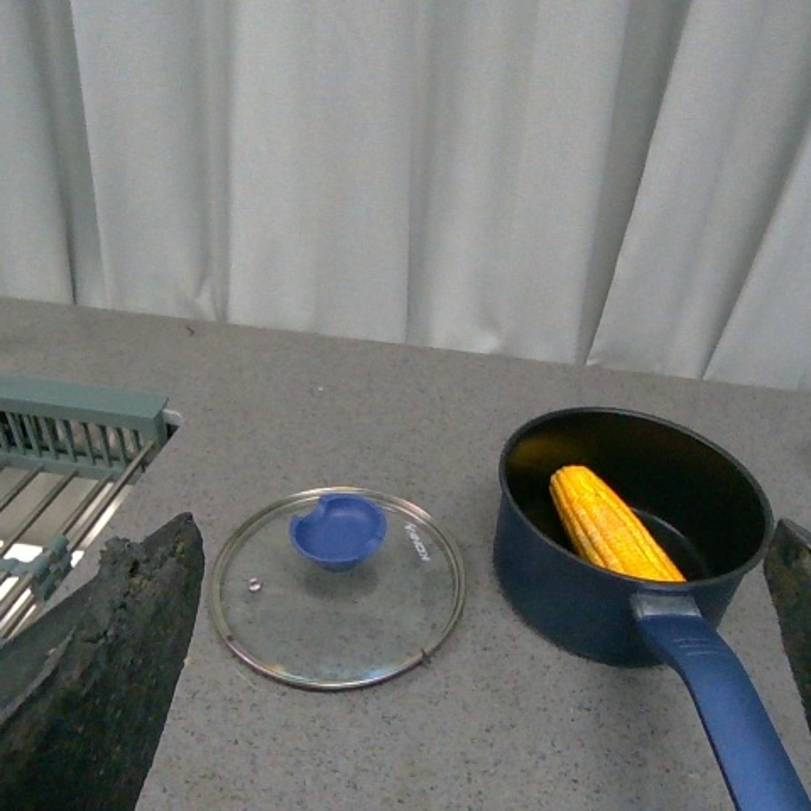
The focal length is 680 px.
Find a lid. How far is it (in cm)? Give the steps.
Position in the image: (318, 625)
Edge pixels: (212, 587), (463, 587)
Apparent span = 463 - 212 = 251 px
Real span ~ 16.6 cm
Depth = focal length * real span / apparent span = 680 * 16.6 / 251 = 45.0 cm
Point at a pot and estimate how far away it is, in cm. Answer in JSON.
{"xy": [696, 499], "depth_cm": 47.8}
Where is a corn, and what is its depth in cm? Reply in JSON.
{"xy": [607, 533], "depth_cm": 42.1}
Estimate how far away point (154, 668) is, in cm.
8.3
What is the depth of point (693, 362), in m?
0.72
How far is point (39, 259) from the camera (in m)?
0.76
